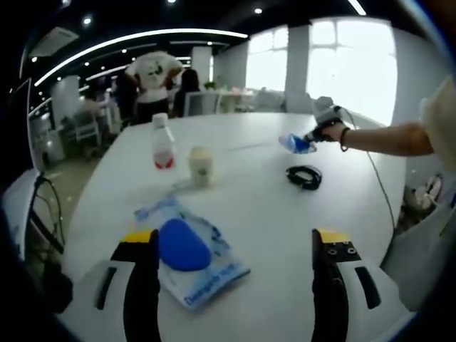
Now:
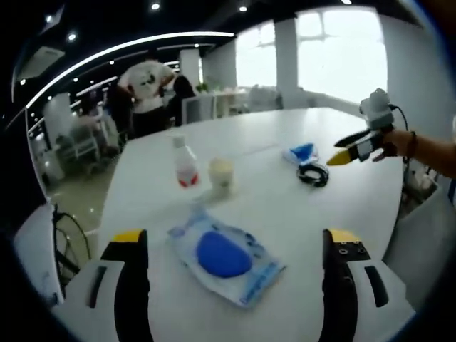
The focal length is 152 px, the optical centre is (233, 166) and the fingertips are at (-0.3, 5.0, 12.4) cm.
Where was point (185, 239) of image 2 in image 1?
[148, 222]
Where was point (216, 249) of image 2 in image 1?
[177, 238]
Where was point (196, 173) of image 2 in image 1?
[172, 156]
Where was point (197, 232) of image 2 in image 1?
[162, 217]
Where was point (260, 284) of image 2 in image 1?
[211, 286]
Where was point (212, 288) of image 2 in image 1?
[162, 279]
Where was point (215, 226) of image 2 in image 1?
[182, 214]
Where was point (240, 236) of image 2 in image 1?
[206, 229]
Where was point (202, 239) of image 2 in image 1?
[166, 225]
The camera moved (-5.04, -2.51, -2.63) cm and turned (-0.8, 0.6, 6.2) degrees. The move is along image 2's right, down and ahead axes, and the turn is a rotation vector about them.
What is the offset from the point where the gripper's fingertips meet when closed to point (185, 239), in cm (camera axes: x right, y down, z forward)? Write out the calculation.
Same point in image 1: (148, 222)
Lens distortion: too large to triangulate
Estimated depth ~ 25.3 cm
Right of the camera ~ -9.2 cm
Down from the camera ~ 13.7 cm
Offset = (right, down, depth) - fingertips = (-9.2, 13.7, 25.3) - (-0.3, 5.0, 12.4) = (-8.9, 8.7, 12.9) cm
Between the fingers? no
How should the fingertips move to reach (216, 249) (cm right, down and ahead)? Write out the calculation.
Same point in image 1: (177, 238)
Lens distortion: too large to triangulate
Estimated depth ~ 23.9 cm
Right of the camera ~ -3.1 cm
Down from the camera ~ 14.5 cm
Offset = (right, down, depth) - fingertips = (-3.1, 14.5, 23.9) - (-0.3, 5.0, 12.4) = (-2.8, 9.5, 11.5) cm
Between the fingers? no
